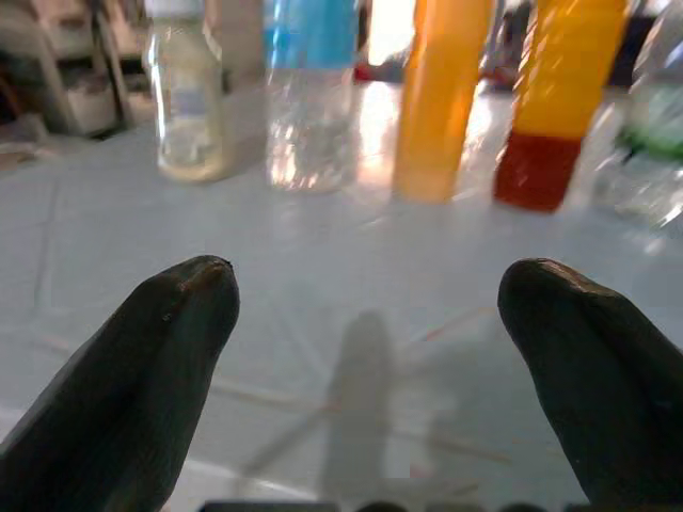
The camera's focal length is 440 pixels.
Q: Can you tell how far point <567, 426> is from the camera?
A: 7.9 cm.
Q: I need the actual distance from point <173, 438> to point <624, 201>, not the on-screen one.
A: It comes to 36.4 cm.
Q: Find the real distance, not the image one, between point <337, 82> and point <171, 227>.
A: The distance is about 15.5 cm.
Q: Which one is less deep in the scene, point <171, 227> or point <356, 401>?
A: point <356, 401>
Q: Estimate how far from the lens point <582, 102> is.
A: The camera is 29.8 cm from point <582, 102>.
